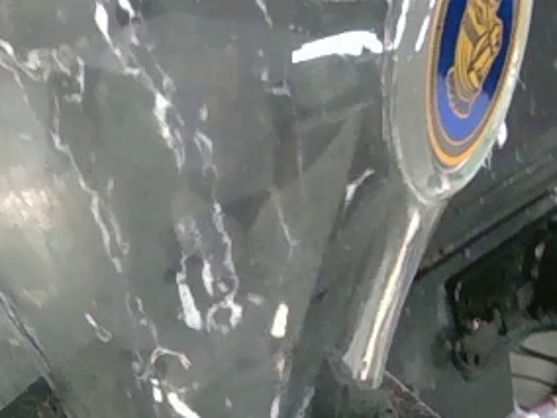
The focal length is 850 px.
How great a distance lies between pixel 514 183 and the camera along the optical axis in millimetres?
563

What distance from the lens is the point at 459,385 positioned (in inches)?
20.94

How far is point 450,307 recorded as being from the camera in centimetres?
52.0

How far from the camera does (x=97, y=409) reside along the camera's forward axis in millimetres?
110

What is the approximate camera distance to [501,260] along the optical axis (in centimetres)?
54.4
